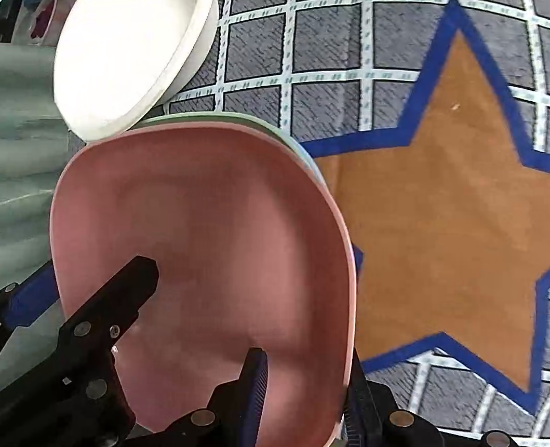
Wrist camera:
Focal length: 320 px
(1) What is the depth value of pixel (x=386, y=439)?
Solution: roughly 0.063 meters
(2) Estimate the distance from the camera to pixel (x=515, y=80).
Solution: roughly 0.150 meters
(3) Any idea how far pixel (x=136, y=271) is from pixel (x=150, y=164)?
Solution: roughly 0.043 meters
